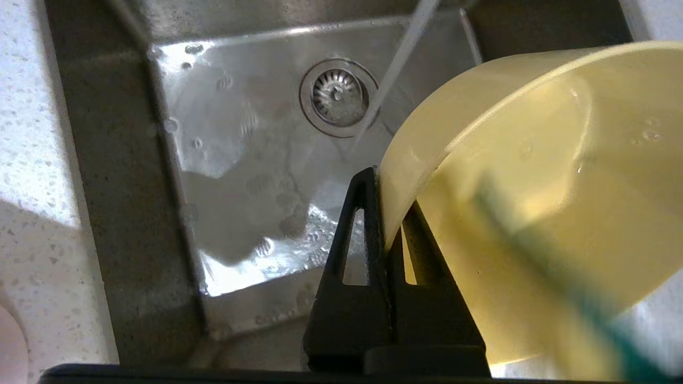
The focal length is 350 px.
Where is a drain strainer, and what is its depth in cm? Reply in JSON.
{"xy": [338, 89], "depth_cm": 49.9}
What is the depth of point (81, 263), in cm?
20.6
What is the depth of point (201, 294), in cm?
42.0
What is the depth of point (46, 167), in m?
0.209
